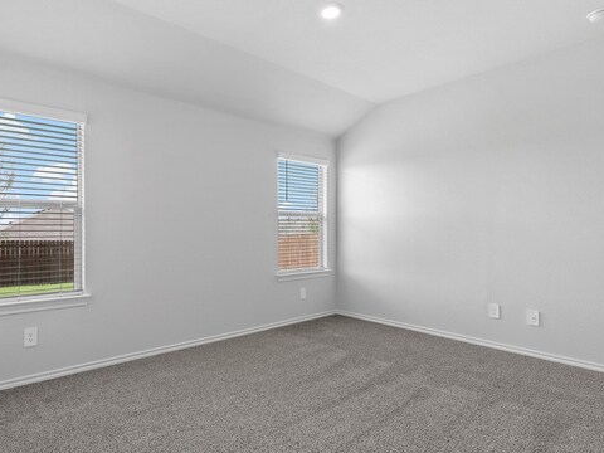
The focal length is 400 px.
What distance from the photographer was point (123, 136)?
3.11 meters

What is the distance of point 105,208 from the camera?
301 centimetres

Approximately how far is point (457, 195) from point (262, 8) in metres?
2.54

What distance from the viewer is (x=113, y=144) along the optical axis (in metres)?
3.05

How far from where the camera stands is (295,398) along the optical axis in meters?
2.56

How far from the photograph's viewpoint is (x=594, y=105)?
3291mm

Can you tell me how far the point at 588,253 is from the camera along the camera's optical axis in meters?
3.32

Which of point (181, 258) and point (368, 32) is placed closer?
point (368, 32)

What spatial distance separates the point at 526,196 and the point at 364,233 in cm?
170

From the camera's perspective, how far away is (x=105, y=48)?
270 cm

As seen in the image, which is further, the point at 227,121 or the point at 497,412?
the point at 227,121

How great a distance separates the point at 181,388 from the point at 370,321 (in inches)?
102

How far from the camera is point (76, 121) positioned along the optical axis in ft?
9.29

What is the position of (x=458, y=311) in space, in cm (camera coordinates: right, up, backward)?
(150, -83, -403)

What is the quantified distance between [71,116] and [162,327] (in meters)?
1.87

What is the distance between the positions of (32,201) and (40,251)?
1.19 ft

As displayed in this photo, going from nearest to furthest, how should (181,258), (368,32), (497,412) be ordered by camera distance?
(497,412) → (368,32) → (181,258)

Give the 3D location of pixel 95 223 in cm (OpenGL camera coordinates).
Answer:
(-161, 2, -295)

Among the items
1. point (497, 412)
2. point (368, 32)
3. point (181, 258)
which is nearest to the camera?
point (497, 412)

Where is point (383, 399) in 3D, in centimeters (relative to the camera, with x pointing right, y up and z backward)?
(50, -110, -259)

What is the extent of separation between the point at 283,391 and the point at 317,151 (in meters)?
2.99

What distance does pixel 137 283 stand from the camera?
10.5 feet

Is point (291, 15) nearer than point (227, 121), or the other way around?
point (291, 15)
